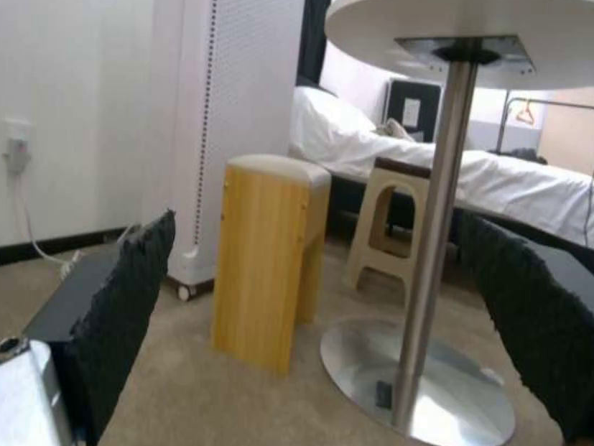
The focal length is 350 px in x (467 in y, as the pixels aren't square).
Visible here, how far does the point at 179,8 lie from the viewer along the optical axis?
1105 millimetres

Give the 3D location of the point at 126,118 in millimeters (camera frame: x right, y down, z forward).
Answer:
(-757, -346, 1533)

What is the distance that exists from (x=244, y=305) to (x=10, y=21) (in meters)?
1.04

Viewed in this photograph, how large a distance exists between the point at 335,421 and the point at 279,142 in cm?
89.6

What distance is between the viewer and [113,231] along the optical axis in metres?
1.56

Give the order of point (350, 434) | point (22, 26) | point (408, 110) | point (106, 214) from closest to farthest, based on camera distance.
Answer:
point (350, 434)
point (22, 26)
point (106, 214)
point (408, 110)

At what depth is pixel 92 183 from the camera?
4.748ft

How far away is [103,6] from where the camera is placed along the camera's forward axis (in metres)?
1.36

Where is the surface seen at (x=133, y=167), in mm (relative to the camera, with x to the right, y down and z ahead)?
(-761, -192, 1608)

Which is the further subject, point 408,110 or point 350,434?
point 408,110

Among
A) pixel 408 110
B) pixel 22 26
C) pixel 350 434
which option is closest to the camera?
pixel 350 434

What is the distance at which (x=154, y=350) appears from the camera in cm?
93.6

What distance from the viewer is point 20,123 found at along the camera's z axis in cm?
118.2

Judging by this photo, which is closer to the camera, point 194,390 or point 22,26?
point 194,390

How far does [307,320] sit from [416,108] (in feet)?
14.13

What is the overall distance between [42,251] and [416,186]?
154.7 cm

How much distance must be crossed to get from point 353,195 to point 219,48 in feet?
4.33

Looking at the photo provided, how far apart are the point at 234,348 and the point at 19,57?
103.4cm

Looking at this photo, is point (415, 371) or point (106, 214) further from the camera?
point (106, 214)

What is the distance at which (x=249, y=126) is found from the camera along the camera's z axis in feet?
4.26

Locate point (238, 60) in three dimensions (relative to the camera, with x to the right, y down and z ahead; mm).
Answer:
(-198, -415, 1191)

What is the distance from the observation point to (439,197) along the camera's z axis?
3.186 ft

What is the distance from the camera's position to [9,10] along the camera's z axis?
3.635ft
